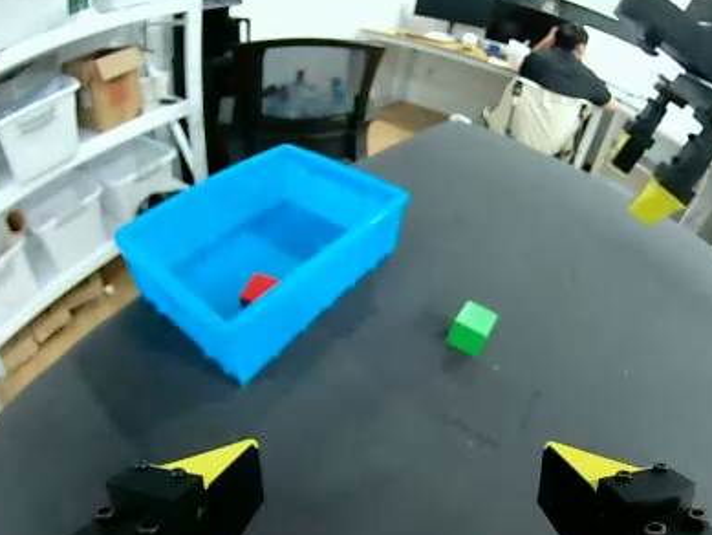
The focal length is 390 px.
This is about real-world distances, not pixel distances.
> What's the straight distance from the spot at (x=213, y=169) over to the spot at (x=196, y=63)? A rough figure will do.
18 inches
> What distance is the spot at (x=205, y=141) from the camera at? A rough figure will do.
57 inches
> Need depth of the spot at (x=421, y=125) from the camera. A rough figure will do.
114 inches
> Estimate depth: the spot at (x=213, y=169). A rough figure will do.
59 inches
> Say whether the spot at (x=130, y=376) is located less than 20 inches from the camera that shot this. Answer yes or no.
yes
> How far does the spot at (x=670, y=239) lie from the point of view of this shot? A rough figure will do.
22 inches
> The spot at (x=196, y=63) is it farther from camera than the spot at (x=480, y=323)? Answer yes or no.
yes
